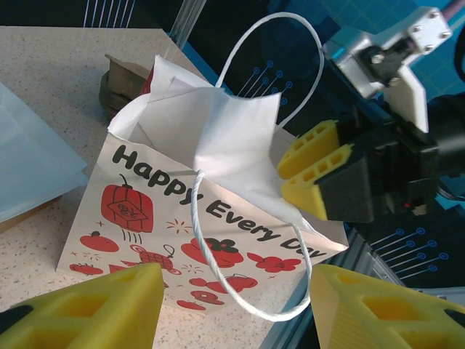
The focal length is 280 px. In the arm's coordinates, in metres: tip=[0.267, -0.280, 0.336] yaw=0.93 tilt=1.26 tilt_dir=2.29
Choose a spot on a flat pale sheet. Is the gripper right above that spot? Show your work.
Flat pale sheet: pixel (29, 160)
Where the gripper would land: below the image
Gap right in the image ≈ -0.135 m
Gap up in the image ≈ 0.200 m
Image right, in the arm's axes = (cos(yaw), sin(yaw)) = (cos(0.93), sin(0.93)) = (0.598, 0.802)
Image up, in the arm's axes = (-sin(yaw), cos(yaw)) = (-0.802, 0.598)
Move = gap right × image right + gap up × image up = -0.135 × (0.598, 0.802) + 0.200 × (-0.802, 0.598) = (-0.241, 0.011) m
Goal = tip + move = (0.267, -0.280) + (-0.241, 0.011) = (0.026, -0.269) m
Length of the move = √((-0.241)² + 0.011²) = 0.241 m
Lined up (within 0.02 m)? 0.241 ≥ 0.02, so no
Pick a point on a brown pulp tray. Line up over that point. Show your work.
Brown pulp tray: pixel (120, 76)
Where the gripper would land: below the image
Gap right in the image ≈ -0.081 m
Gap up in the image ≈ 0.343 m
Image right, in the arm's axes = (cos(yaw), sin(yaw)) = (cos(0.93), sin(0.93)) = (0.598, 0.802)
Image up, in the arm's axes = (-sin(yaw), cos(yaw)) = (-0.802, 0.598)
Move = gap right × image right + gap up × image up = -0.081 × (0.598, 0.802) + 0.343 × (-0.802, 0.598) = (-0.324, 0.140) m
Goal = tip + move = (0.267, -0.280) + (-0.324, 0.140) = (-0.057, -0.140) m
Length of the move = √((-0.324)² + 0.140²) = 0.353 m
Already lined up (within 0.02 m)? 0.353 ≥ 0.02, so no
